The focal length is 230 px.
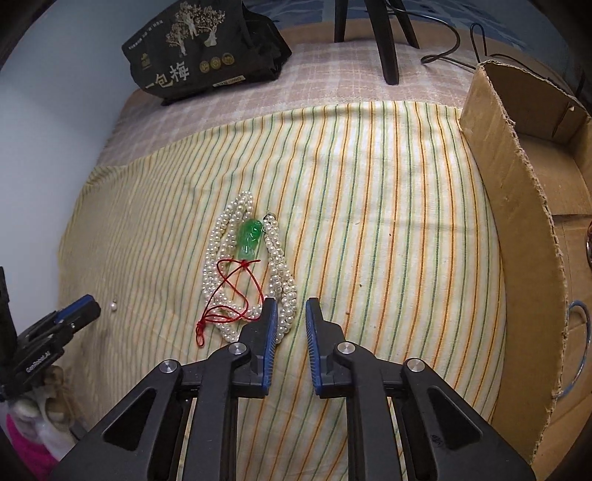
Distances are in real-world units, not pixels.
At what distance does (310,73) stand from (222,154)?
0.132 metres

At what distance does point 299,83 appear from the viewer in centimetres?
19.1

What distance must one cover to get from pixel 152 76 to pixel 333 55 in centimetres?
25.8

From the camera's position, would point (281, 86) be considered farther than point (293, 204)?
Yes

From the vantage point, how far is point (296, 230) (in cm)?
14.2

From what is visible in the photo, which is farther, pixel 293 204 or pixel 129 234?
pixel 129 234

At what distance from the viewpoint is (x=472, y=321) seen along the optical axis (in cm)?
9.1

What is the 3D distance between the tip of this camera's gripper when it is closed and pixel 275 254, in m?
0.034

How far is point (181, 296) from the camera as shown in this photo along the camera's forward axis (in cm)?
15.7

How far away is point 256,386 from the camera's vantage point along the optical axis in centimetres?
6.4

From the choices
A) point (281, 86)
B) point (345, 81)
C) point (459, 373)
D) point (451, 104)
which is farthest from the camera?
point (281, 86)

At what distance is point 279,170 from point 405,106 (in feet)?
0.374

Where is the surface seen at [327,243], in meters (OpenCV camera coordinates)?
(0.021, -0.002, 0.133)

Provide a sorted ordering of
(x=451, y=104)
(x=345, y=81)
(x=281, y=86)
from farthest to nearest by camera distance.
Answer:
(x=281, y=86), (x=345, y=81), (x=451, y=104)

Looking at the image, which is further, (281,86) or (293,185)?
(281,86)

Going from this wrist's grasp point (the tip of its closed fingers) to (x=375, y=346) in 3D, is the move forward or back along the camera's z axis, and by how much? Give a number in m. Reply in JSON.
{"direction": "back", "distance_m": 0.022}

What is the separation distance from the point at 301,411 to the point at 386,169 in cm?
15.9

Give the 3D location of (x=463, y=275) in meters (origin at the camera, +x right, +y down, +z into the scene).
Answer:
(0.096, 0.017, 0.101)

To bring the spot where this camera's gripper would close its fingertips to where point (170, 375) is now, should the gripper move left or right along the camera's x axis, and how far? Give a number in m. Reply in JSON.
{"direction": "left", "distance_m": 0.042}

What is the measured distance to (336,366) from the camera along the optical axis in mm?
71

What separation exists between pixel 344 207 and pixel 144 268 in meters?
0.181

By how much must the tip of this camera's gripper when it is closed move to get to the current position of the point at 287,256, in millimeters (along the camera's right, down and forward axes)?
(-4, -30, 10)

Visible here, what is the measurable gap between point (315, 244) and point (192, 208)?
0.112 metres

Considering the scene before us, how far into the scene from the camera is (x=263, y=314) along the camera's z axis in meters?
0.102

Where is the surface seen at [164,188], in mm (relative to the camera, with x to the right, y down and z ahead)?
(-130, -59, 200)

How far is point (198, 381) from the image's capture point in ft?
0.206

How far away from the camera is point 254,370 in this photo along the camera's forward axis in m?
0.070
